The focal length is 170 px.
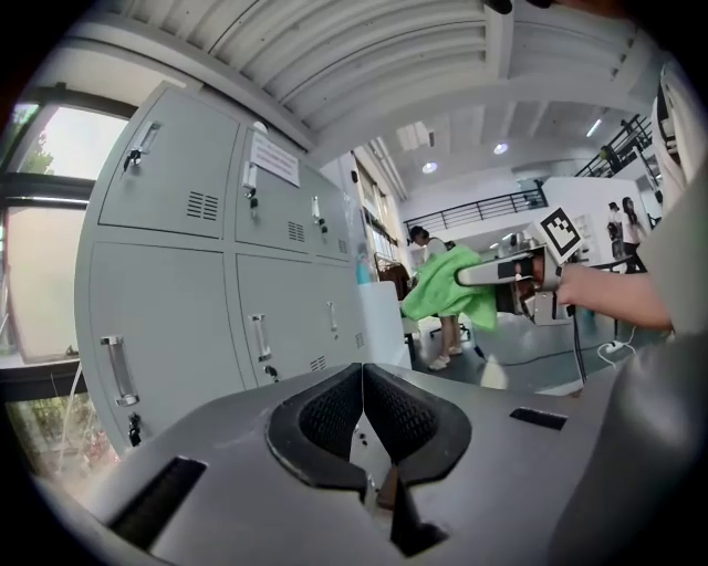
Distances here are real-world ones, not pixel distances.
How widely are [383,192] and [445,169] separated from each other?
237.9 centimetres

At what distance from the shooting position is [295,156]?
60.5 centimetres

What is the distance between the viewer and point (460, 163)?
14.488 feet

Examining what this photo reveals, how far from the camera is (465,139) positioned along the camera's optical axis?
3566mm

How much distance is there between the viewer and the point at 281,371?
38.8cm

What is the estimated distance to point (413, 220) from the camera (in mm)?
5925

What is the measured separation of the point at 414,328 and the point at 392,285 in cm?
93.6

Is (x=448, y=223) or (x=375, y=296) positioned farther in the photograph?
(x=448, y=223)

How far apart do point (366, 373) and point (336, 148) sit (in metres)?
2.002

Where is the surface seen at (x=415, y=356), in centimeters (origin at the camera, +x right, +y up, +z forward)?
(77.4, -100.4, 205.7)

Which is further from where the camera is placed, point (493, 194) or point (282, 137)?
point (493, 194)

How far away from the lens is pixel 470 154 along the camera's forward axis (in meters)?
4.036

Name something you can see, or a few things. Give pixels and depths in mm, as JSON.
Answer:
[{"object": "green cloth", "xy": [443, 289], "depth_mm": 224}]

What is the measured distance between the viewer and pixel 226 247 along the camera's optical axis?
1.073ft

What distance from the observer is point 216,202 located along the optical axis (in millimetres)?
309

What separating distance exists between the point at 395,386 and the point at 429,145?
606.2 centimetres

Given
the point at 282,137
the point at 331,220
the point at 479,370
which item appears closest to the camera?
the point at 331,220

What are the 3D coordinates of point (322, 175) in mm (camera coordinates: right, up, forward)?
(-182, 557, 780)
